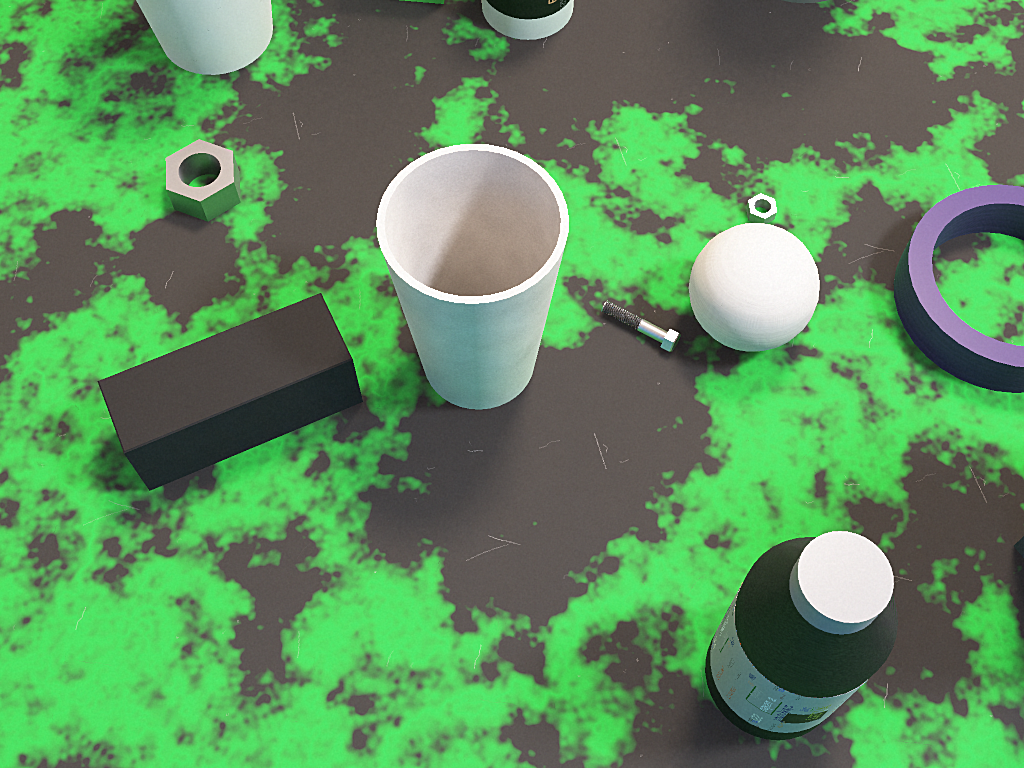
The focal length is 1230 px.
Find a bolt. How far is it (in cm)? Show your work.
Location: (643, 326)
Opposite edges: (603, 307), (676, 343)
Size in pixels = √((676 − 603)² + (343 − 307)²) = 81 px
Physical size ≈ 3.8 cm
Distance = focal length × physical size / size in pixels = 1230 × 3.8 / 81 = 57.7 cm
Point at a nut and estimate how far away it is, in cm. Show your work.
Location: (197, 166)
Opposite edges: (184, 147), (221, 213)
Size in pixels = √((221 − 184)² + (213 − 147)²) = 76 px
Physical size ≈ 3.7 cm
Distance = focal length × physical size / size in pixels = 1230 × 3.7 / 76 = 59.9 cm
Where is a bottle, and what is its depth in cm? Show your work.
Location: (802, 634)
Opposite edges: (746, 576), (857, 688)
Size in pixels = √((857 − 746)² + (688 − 576)²) = 158 px
Physical size ≈ 5.1 cm
Distance = focal length × physical size / size in pixels = 1230 × 5.1 / 158 = 39.7 cm
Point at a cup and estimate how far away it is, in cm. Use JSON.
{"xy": [473, 250], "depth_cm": 53.0}
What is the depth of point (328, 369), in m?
0.514
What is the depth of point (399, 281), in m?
0.458
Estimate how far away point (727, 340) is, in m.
0.538
